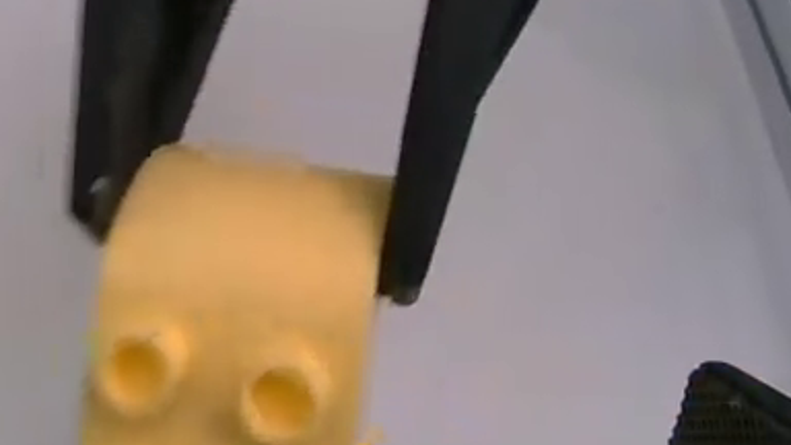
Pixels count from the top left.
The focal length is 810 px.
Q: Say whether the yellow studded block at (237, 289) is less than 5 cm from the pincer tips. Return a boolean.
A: true
